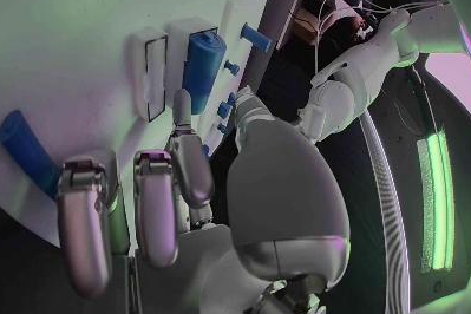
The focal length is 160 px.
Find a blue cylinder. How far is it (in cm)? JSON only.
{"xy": [203, 64], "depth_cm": 11.5}
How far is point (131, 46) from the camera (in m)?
0.086
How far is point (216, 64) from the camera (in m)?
0.121
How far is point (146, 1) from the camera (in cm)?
7.9
